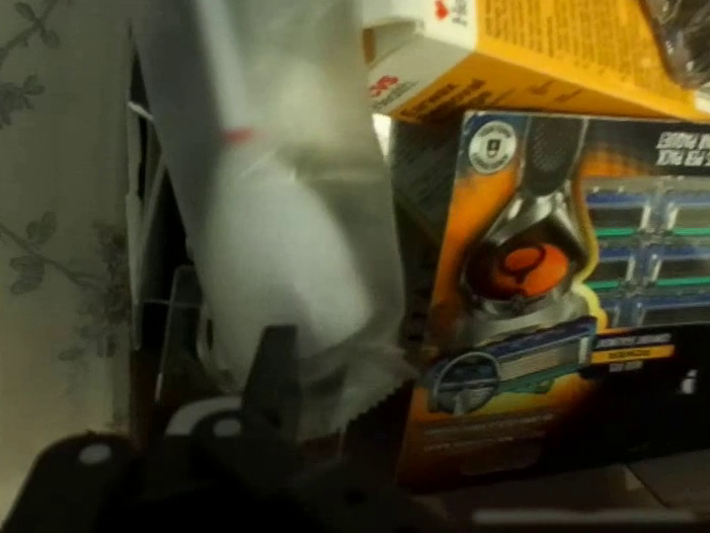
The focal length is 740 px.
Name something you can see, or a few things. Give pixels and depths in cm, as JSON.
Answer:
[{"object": "dark-blue Gillette box", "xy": [632, 273], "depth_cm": 23.9}]

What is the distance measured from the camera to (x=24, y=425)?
0.30 m

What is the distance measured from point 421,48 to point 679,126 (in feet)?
0.30

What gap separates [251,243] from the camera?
0.533 feet

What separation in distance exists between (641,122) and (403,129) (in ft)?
0.23

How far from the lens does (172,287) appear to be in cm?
18.7

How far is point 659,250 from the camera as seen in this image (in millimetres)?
239

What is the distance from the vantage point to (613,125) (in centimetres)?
21.2

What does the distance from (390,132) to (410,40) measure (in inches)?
1.79

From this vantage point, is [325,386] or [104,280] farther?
[104,280]

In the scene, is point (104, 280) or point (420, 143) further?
point (104, 280)

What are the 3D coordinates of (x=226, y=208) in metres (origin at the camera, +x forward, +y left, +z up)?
(0.162, 0.028, 0.013)

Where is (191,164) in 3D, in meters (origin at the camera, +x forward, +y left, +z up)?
(0.164, 0.036, 0.023)

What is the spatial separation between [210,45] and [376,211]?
0.169 ft

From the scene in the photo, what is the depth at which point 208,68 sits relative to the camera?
0.16 meters

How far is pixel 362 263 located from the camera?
0.560 ft

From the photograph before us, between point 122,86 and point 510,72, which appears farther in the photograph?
point 122,86

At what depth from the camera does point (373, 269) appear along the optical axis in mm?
172
